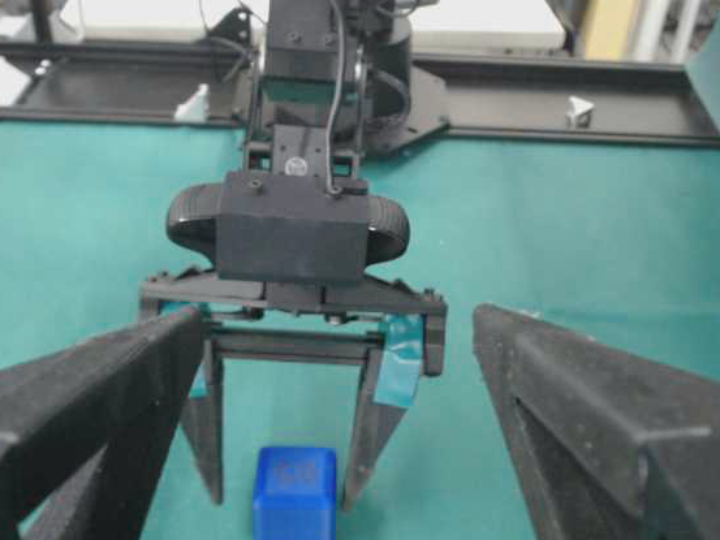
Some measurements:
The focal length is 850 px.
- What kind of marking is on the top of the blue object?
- It has faint, darker characters that look like a number.
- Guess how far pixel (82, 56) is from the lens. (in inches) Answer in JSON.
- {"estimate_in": 33}
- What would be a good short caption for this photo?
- A black robot arm reaches down over a green work surface.
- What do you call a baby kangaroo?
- A joey
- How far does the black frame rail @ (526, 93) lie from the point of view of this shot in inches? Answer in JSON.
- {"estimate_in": 33}
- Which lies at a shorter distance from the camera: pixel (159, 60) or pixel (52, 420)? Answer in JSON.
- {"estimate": "pixel (52, 420)"}
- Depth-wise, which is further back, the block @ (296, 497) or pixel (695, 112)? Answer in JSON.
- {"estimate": "pixel (695, 112)"}
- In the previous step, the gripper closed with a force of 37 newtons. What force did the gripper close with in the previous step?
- It closed with a force of 37 newtons.
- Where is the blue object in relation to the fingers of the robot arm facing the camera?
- The blue object is between the tips of that arm's two fingers.
